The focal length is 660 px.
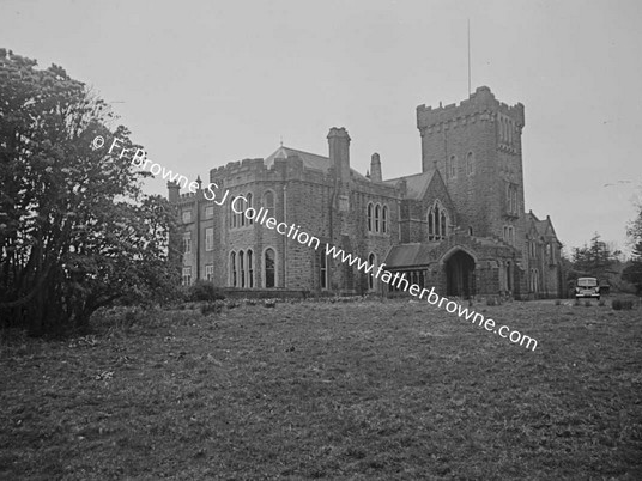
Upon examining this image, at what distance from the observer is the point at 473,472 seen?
9.61 m

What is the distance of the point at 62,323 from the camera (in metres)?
20.1

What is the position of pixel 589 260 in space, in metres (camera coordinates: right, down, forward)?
(32.32, 2.38, 80.11)

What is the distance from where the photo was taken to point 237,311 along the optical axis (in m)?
25.3

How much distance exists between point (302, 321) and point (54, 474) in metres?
12.7

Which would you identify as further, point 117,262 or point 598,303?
point 598,303

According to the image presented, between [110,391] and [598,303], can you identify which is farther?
[598,303]

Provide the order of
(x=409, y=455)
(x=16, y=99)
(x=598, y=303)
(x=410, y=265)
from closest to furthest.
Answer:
(x=409, y=455) < (x=16, y=99) < (x=598, y=303) < (x=410, y=265)

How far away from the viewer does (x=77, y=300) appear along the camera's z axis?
2057 cm

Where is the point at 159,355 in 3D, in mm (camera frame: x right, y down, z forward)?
(-4068, 2919, 16752)

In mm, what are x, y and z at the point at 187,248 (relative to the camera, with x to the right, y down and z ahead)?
(-9741, 568, 48400)

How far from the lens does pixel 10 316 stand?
1971 centimetres

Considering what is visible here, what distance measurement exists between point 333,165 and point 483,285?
1193cm

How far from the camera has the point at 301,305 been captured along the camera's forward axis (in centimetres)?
2837

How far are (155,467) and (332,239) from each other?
104ft

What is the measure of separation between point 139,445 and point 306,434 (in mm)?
2737

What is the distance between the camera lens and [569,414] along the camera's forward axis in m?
11.5

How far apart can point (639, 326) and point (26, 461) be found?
16.5 metres

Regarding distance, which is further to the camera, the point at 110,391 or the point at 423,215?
the point at 423,215

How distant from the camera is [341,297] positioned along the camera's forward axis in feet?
118

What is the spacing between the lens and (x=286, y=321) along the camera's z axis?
22.2 metres

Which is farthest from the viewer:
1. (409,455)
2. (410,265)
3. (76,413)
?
(410,265)

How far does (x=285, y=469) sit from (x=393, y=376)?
16.0ft
